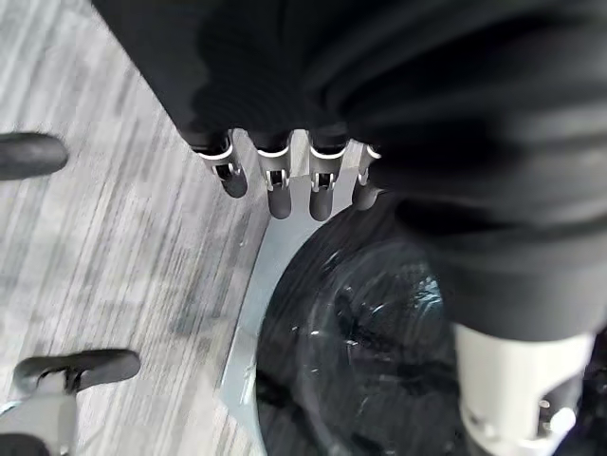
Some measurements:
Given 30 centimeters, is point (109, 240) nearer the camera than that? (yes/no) No.
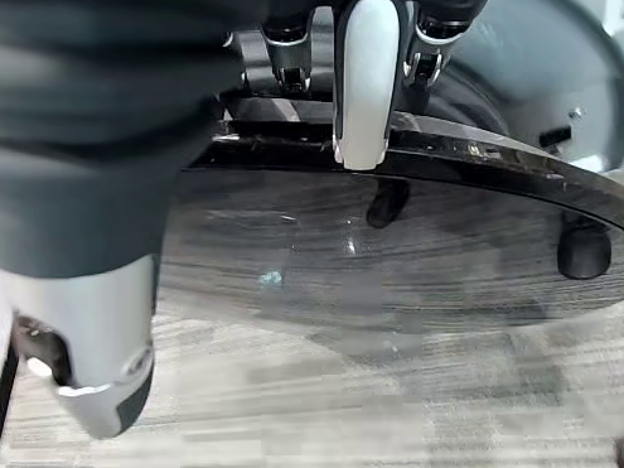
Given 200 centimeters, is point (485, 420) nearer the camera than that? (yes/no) Yes.
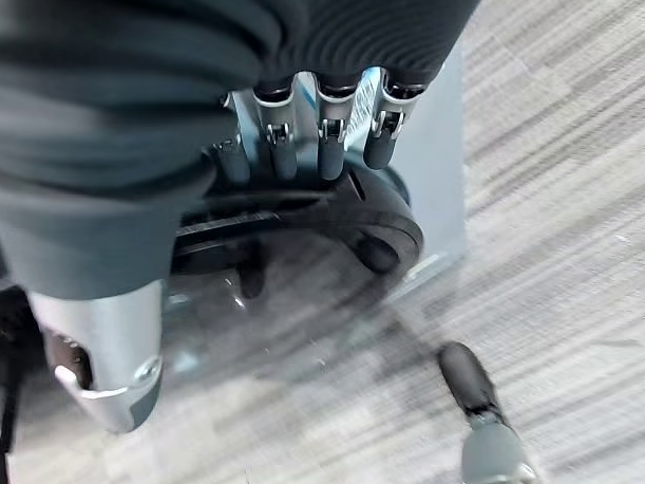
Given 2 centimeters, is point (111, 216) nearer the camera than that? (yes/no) No.
